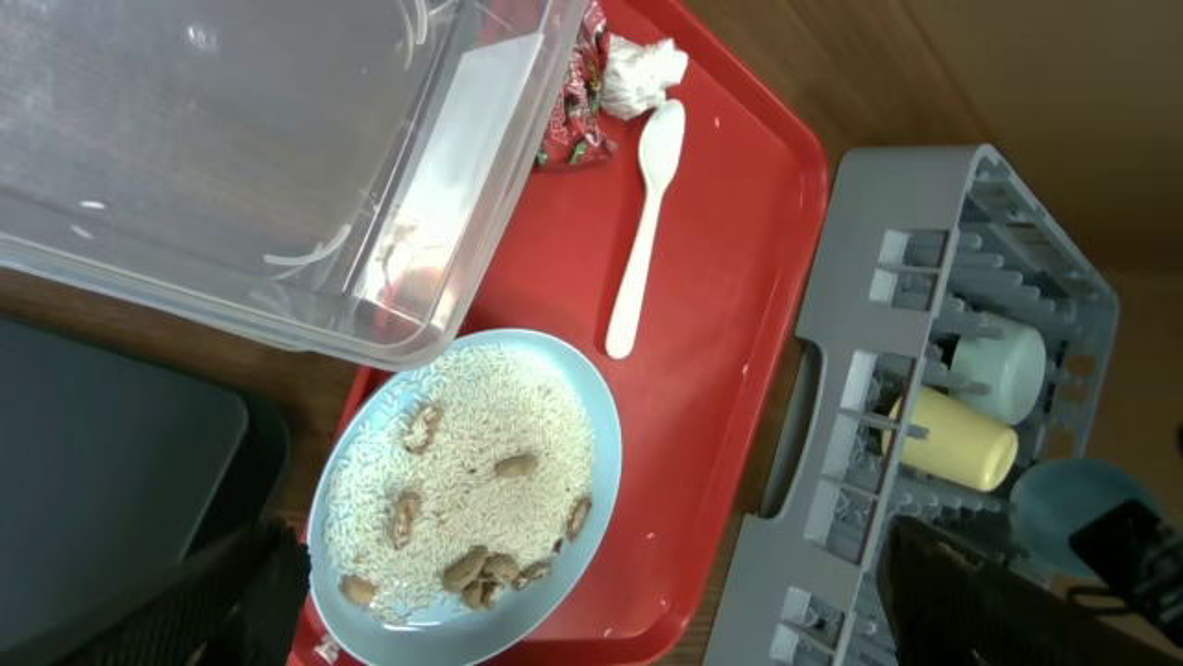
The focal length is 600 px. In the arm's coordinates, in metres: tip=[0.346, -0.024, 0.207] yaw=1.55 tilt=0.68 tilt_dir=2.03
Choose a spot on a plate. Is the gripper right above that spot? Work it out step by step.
Plate: at (573, 393)
Spot straight below the gripper: (307, 343)
Gap right in the picture ≈ 0.142 m
Gap up in the picture ≈ -0.042 m
Picture right, in the arm's axes = (cos(yaw), sin(yaw)) = (cos(1.55), sin(1.55)) = (0.021, 1.000)
Picture up, in the arm's axes = (-sin(yaw), cos(yaw)) = (-1.000, 0.021)
Move = gap right * picture right + gap up * picture up = 0.142 * (0.021, 1.000) + (-0.042) * (-1.000, 0.021) = (0.045, 0.141) m
Target = tip + move = (0.346, -0.024) + (0.045, 0.141) = (0.391, 0.117) m
Distance to move = sqrt(0.045^2 + 0.141^2) = 0.148 m
Lined up (within 0.02 m)? 0.148 >= 0.02, so no
